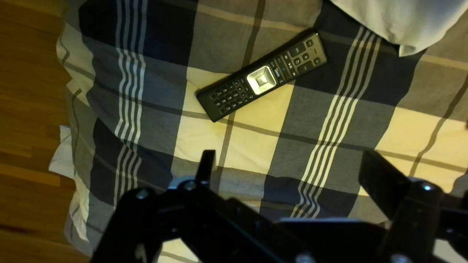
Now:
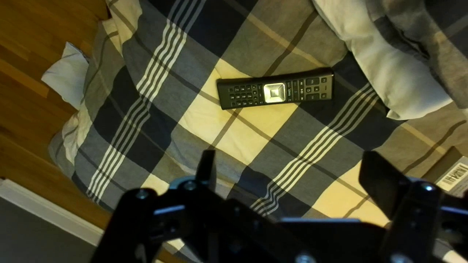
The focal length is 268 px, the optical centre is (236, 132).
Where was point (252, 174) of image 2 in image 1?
[276, 181]
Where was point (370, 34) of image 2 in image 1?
out of view
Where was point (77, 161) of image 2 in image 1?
[90, 237]
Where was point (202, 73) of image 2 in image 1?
[176, 91]
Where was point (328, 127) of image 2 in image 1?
[338, 95]
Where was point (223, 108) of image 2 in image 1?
[213, 120]
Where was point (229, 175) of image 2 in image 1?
[251, 192]
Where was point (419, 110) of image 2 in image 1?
[436, 30]
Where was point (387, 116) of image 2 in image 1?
[400, 55]
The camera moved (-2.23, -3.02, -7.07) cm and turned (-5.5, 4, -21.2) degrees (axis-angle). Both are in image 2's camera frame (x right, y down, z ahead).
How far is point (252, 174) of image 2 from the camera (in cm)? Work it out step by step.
Match in image 1: (276, 181)
Lens distortion: small
Corrected for the turn = (276, 181) rotated by (5.5, -4, 21.2) degrees = (242, 163)
Parallax in y = 163 - 174 = -11 px
Pixels from centre = 163 - 132 = 31 px
Depth = (focal length · move down - pixels from centre · move ahead) / parallax = (268 · (-3.02) - 31 · (-7.07)) / (-11) = (-809.36 - (-219.17)) / (-11) = -590.19 / (-11) = 53.7 cm
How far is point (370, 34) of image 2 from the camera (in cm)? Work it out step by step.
Match in image 1: out of view, so can't triangulate
Depth ≈ 35.6 cm
